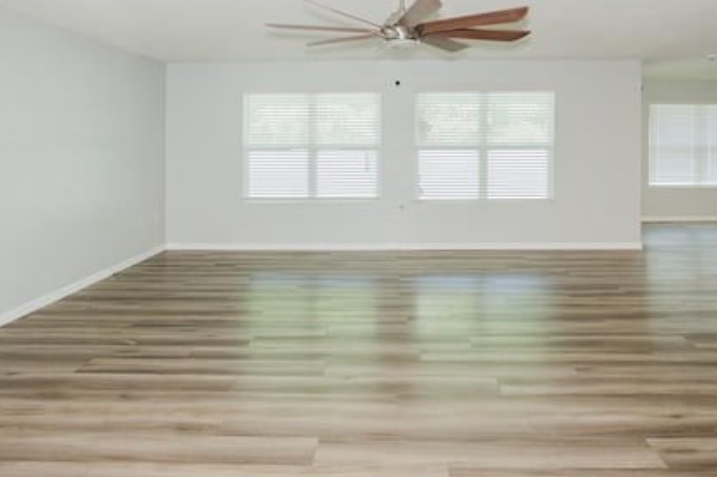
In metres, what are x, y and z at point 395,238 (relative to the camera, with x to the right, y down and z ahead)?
(0.49, -0.01, 8.24)

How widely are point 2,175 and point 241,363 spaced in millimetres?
2493

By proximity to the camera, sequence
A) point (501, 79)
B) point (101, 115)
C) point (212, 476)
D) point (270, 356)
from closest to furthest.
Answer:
point (212, 476), point (270, 356), point (101, 115), point (501, 79)

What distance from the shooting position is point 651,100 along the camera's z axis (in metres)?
10.8

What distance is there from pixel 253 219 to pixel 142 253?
4.72 ft

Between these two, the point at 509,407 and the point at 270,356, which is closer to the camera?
the point at 509,407

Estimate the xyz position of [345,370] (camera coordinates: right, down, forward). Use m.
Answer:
(-0.07, 0.76, 3.73)

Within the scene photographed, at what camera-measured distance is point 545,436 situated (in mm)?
2820

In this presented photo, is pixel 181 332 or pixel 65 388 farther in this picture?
pixel 181 332

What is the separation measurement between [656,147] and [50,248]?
32.0 feet

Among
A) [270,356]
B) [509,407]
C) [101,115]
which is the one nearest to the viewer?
[509,407]

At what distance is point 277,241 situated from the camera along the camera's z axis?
8328 mm

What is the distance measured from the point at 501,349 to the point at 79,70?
4.61 meters

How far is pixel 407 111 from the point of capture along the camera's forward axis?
8.04 meters

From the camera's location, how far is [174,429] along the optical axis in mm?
2978

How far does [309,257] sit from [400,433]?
16.0ft

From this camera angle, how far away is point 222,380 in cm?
360

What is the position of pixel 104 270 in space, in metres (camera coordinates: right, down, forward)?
(-2.60, 0.32, 6.62)

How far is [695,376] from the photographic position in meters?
3.50

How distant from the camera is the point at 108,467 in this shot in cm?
264

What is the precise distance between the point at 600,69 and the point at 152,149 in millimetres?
5720

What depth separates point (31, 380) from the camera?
366 centimetres

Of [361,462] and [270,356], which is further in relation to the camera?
[270,356]
